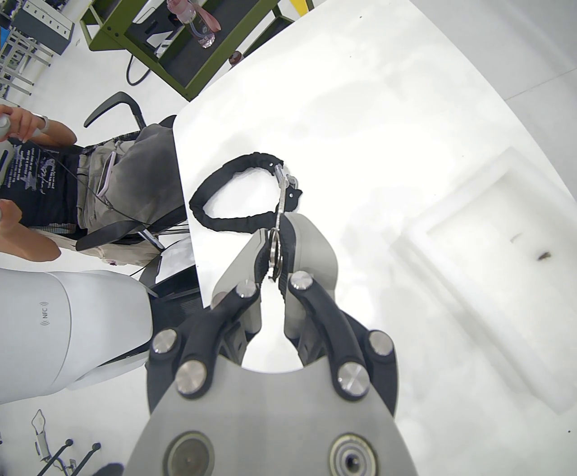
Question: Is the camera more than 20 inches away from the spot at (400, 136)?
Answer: No

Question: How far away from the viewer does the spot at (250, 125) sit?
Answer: About 18.5 inches

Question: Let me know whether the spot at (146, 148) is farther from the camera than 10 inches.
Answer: Yes

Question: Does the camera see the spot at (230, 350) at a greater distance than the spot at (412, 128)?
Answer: No

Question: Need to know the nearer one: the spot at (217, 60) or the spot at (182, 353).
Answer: The spot at (182, 353)

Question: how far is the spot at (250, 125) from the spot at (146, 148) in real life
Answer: About 13.0 inches

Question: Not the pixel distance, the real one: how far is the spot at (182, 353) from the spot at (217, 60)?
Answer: About 40.7 inches

